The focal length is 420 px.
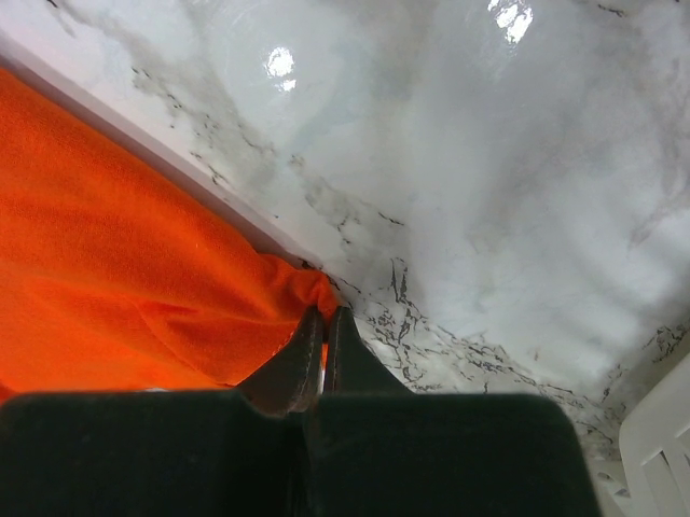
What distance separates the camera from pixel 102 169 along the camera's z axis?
0.111 meters

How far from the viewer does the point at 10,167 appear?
0.363ft

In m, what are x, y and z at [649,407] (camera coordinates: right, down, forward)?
(0.107, 0.052, 0.148)

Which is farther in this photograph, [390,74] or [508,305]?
[508,305]

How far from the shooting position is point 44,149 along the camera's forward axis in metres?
0.107

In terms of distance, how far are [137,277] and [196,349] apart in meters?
0.035

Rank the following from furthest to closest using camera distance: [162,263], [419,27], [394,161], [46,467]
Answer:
1. [162,263]
2. [394,161]
3. [419,27]
4. [46,467]

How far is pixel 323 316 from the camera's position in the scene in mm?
139

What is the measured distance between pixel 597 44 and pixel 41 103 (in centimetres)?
12.8

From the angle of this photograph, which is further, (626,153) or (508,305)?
(508,305)

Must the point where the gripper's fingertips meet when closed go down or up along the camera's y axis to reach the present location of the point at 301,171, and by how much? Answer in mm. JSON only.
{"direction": "up", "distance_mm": 44}

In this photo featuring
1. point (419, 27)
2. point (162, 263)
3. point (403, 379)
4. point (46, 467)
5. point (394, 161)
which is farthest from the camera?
point (403, 379)

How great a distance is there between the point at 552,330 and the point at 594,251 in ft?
0.124

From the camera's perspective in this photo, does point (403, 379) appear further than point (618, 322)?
Yes

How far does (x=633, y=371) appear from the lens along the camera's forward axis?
16.3cm

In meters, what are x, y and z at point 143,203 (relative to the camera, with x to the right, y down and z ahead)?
(-0.057, -0.016, 0.117)

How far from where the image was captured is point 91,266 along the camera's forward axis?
128mm

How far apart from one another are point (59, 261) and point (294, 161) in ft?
0.262

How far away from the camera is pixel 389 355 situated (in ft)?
0.553

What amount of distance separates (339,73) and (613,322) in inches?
4.89

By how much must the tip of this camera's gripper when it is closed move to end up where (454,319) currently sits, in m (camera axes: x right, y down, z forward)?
(0.044, 0.001, 0.001)

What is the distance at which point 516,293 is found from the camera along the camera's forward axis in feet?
0.457

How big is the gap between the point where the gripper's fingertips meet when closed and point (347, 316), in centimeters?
1.5

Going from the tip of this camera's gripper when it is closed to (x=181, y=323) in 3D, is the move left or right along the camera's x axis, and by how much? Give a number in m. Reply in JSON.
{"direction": "left", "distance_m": 0.052}

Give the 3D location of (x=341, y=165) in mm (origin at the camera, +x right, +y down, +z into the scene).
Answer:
(-2, -25, 111)

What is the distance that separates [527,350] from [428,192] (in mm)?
83

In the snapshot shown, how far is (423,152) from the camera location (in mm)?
107
